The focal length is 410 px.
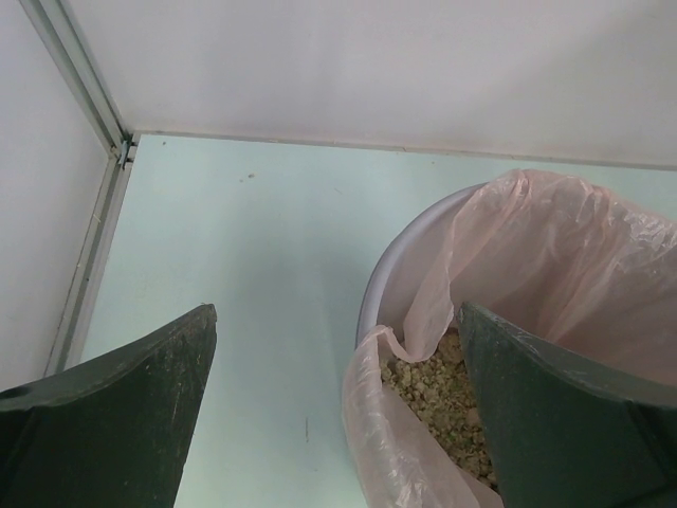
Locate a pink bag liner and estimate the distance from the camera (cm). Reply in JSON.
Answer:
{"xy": [550, 254], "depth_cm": 26.3}

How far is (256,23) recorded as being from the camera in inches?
17.00

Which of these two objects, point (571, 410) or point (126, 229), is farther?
point (126, 229)

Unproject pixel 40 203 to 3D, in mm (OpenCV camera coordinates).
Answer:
(-309, -55, 420)

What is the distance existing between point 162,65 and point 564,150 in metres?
0.561

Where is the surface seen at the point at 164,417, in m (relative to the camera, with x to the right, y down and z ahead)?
(-0.045, 0.041, 0.104)

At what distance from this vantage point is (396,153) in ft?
1.899

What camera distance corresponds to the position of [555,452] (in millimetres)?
82

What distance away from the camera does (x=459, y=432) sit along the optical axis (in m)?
0.357

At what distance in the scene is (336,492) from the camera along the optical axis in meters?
0.369

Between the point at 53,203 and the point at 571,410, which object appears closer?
the point at 571,410

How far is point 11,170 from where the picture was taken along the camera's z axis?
0.378 meters

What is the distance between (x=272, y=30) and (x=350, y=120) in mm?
154

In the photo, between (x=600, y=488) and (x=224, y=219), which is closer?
(x=600, y=488)

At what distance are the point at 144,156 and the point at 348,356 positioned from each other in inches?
14.42

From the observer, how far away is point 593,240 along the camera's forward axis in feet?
0.788

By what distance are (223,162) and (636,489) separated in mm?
541

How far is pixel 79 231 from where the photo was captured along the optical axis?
0.491 m
